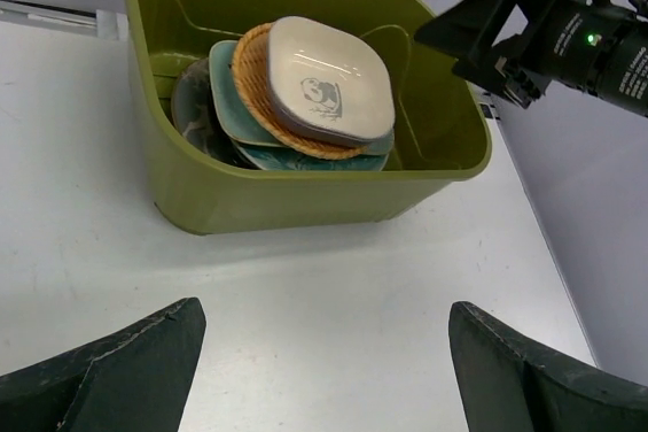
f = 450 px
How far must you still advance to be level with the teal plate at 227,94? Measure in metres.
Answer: approx. 0.332 metres
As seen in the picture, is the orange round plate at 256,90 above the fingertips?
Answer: yes
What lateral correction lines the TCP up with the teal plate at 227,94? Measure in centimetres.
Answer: left by 11.0 centimetres
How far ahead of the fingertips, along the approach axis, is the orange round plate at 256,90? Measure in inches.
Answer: approx. 13.3 inches
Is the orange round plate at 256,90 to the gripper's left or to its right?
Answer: left
